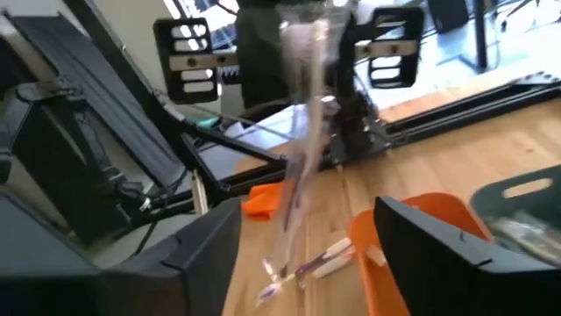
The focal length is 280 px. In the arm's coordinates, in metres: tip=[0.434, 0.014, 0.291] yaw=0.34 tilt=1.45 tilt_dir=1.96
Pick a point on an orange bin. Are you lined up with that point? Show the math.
Orange bin: at (441, 205)
Where the gripper would land if lowered straight down: below the image
Offset right in the image ≈ 0.106 m
Offset up in the image ≈ 0.203 m
Image right, in the arm's axes = (cos(yaw), sin(yaw)) = (cos(0.34), sin(0.34)) = (0.943, 0.333)
Image up, in the arm's axes = (-sin(yaw), cos(yaw)) = (-0.333, 0.943)
Move = offset right × image right + offset up × image up = 0.106 × (0.943, 0.333) + 0.203 × (-0.333, 0.943) = (0.032, 0.227) m
New position = tip + move = (0.434, 0.014) + (0.032, 0.227) = (0.466, 0.241) m
Length of the move = √(0.032² + 0.227²) = 0.229 m
Lined up (within 0.02 m)? 0.229 ≥ 0.02, so no
